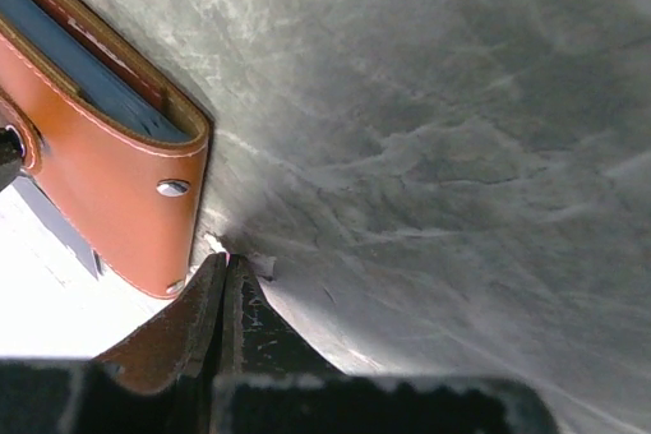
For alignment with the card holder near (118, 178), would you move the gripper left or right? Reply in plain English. Aligning the TCP with the card holder near (118, 178) requires a shift to the left.
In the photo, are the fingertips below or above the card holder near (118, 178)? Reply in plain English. In the photo, the fingertips are below the card holder near (118, 178).
